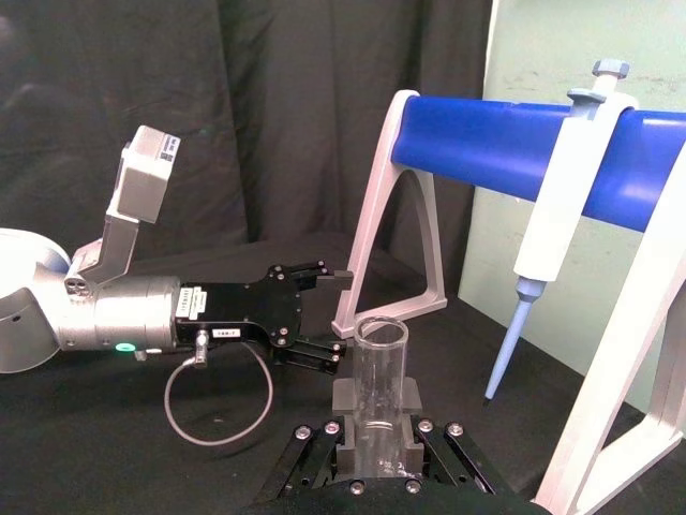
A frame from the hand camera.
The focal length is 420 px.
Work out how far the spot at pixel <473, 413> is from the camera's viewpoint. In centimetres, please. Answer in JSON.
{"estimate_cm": 40.8}

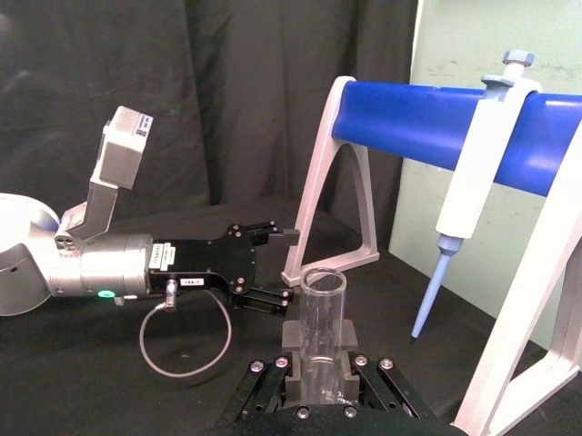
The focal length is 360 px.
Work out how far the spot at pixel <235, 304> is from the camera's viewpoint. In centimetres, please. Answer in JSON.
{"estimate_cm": 33.3}

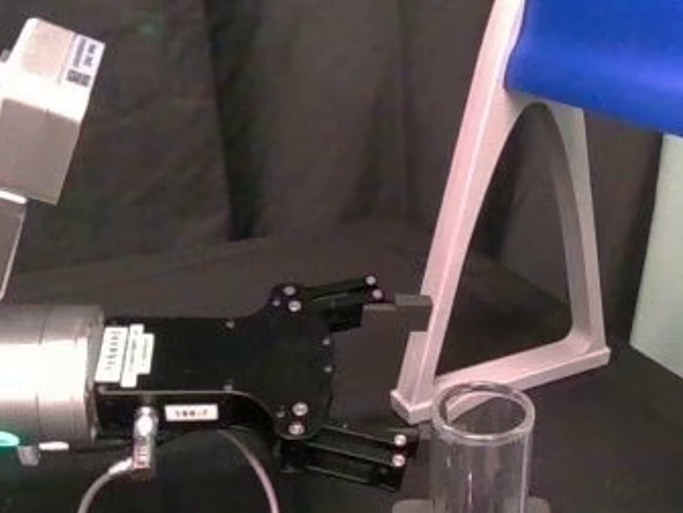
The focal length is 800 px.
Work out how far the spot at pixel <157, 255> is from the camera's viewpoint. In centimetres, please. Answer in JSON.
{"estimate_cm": 77.8}

